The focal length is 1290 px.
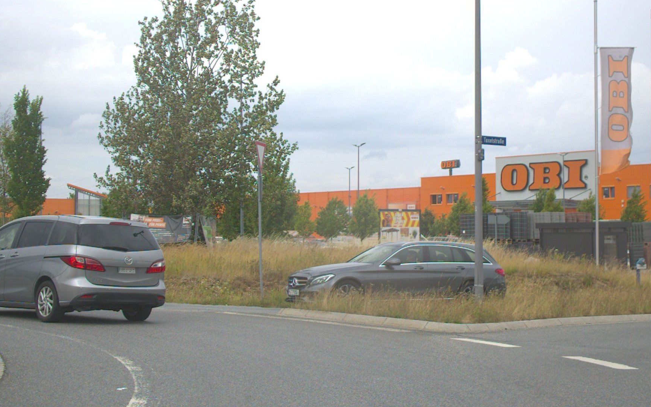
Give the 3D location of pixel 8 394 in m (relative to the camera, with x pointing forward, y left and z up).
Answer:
(10.89, 2.69, -1.61)

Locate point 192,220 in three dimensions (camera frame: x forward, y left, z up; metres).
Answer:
(44.90, 4.64, -0.59)

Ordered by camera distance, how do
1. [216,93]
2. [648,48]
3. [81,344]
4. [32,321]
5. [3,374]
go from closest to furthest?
[3,374] < [81,344] < [32,321] < [648,48] < [216,93]

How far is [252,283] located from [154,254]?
524 inches

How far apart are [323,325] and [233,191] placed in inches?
1053

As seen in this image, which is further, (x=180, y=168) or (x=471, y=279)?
(x=180, y=168)

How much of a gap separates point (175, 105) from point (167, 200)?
11.4 feet

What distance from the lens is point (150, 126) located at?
43.3 m

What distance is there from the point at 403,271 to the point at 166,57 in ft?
75.7

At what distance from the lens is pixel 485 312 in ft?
66.8

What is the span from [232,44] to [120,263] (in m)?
27.6

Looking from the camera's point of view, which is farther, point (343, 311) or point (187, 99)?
point (187, 99)

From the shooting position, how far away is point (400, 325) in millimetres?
20059

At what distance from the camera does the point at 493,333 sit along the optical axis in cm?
1935

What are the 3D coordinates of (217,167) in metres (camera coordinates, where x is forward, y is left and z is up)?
(44.35, 3.73, 1.24)

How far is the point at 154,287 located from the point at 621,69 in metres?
28.6

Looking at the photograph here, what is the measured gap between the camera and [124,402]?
1045 cm

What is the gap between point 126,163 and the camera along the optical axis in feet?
156

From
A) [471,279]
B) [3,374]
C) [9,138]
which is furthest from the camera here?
[9,138]

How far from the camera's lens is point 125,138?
4495 centimetres

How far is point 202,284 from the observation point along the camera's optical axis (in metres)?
31.7

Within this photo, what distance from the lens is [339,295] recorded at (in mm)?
22395

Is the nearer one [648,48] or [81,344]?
[81,344]
